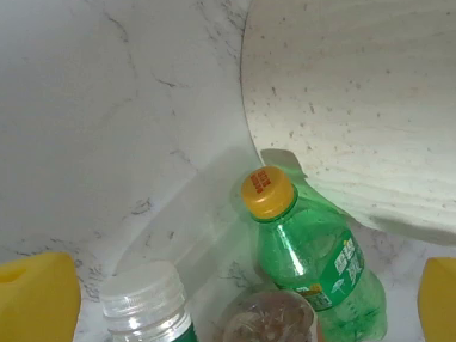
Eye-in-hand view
**Drag the bottle at <308, 251> horizontally toward the nearest side edge of the frame. Which of its sides is at the back, right or left?**
left

**If the camera swivels sideways, in which direction, right or left, does the bottle at <308, 251> get centred before it is lost?**
right

